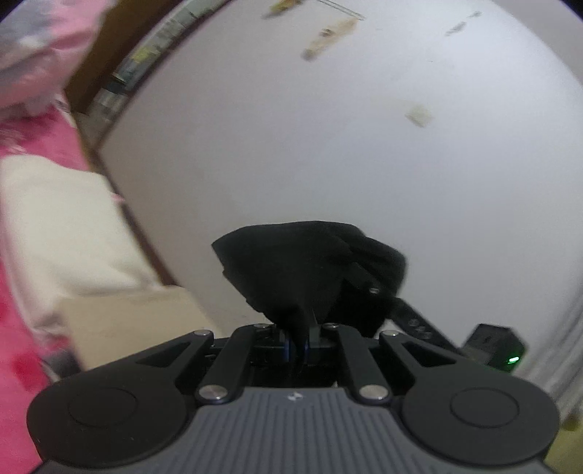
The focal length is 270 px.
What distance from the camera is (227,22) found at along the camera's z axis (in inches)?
46.86

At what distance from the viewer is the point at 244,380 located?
6.8 cm

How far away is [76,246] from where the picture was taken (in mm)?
245

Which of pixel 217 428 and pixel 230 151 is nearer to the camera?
pixel 217 428

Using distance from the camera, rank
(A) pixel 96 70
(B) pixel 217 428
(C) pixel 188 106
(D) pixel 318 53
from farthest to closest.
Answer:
(A) pixel 96 70 → (C) pixel 188 106 → (D) pixel 318 53 → (B) pixel 217 428

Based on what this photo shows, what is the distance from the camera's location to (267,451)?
0.043 meters

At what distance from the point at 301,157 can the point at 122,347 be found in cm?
103.3

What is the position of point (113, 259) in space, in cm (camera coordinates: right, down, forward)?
(-22.0, 1.2, 28.3)

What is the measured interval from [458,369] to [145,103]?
184.6 centimetres

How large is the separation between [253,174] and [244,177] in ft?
0.131

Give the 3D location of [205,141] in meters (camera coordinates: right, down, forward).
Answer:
(-0.422, -0.521, 1.201)

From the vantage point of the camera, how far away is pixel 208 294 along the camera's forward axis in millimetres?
1222

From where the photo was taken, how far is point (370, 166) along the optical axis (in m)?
1.018

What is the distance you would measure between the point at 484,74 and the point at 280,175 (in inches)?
44.80

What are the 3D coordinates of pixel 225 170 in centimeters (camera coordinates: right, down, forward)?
(-30.2, -35.6, 117.2)

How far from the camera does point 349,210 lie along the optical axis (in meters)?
1.045

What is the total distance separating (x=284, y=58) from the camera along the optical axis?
1093mm

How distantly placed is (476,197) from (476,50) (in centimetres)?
81.5

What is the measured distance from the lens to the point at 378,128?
1.003 meters

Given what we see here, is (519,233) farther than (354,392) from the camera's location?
Yes

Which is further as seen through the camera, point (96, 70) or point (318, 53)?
point (96, 70)

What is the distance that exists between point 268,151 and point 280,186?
0.541 feet

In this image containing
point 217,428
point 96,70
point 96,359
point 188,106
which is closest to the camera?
point 217,428
